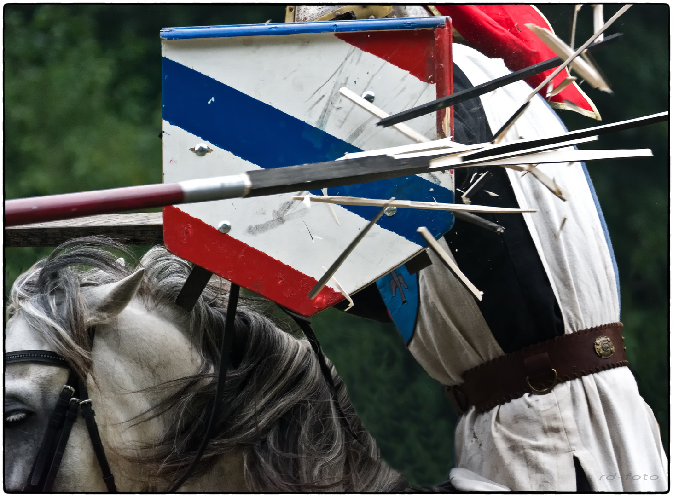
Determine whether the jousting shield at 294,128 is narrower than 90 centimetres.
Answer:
Yes
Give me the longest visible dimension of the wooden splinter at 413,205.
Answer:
37.6 centimetres
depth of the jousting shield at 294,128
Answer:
175.9 centimetres
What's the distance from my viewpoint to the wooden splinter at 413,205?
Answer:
165.6 centimetres
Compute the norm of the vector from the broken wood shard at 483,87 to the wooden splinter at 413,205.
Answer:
21.7 centimetres
